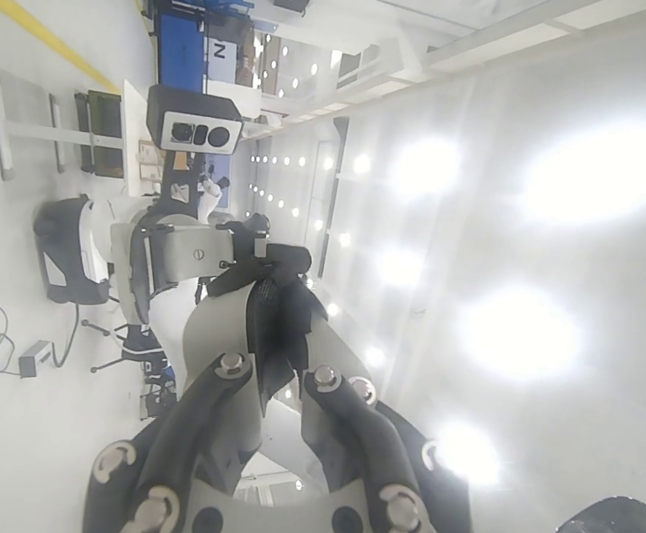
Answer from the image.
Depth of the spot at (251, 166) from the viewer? I'd estimate 8.222m.
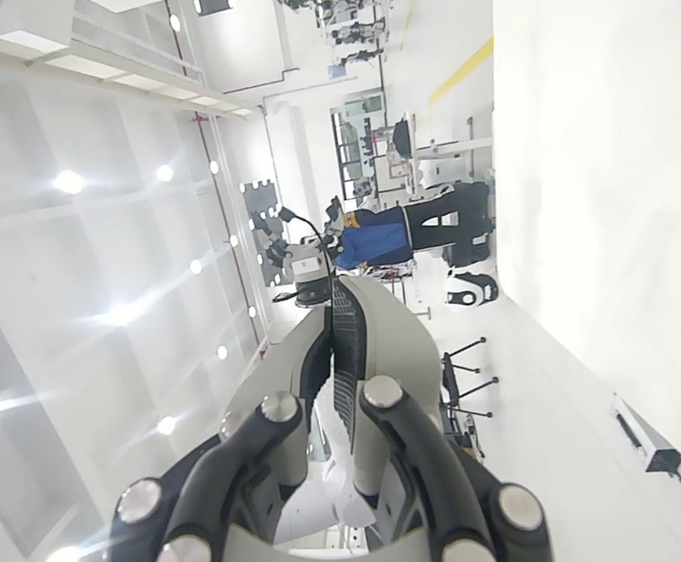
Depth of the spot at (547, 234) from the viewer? I'd estimate 0.496m.
